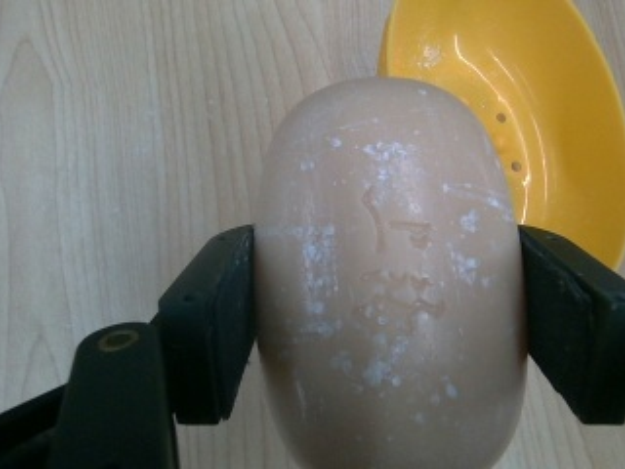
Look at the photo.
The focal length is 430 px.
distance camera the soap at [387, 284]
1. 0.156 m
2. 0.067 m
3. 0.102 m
2. 0.067 m

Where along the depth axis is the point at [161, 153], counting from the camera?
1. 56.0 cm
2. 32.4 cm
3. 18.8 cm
3. 18.8 cm

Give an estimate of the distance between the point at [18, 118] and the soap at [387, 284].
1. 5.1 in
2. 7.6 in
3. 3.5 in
2. 7.6 in

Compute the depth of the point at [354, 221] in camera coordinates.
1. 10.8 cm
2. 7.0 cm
2. 7.0 cm

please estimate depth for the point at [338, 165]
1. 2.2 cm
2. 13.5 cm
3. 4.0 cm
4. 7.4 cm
4. 7.4 cm

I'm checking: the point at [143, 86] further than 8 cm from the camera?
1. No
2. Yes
2. Yes

